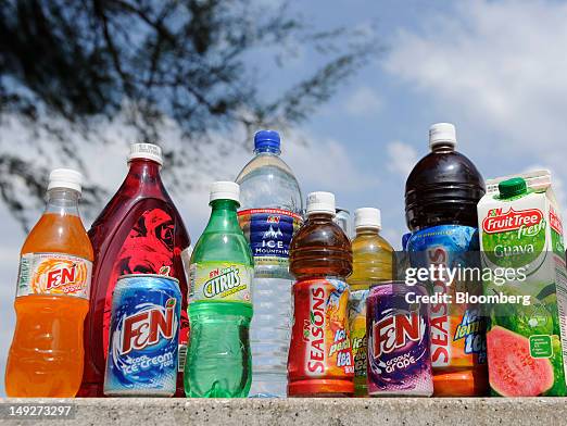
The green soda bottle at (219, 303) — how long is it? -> Looks like 22.8 cm.
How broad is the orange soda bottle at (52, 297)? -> I'd say 7.2 cm.
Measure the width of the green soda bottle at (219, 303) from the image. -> My estimate is 6.7 cm.
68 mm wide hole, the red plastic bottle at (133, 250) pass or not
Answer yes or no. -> No
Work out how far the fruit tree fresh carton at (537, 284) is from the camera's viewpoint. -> Approximately 100.2 cm.
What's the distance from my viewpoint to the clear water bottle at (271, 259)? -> Looks like 112.4 cm.
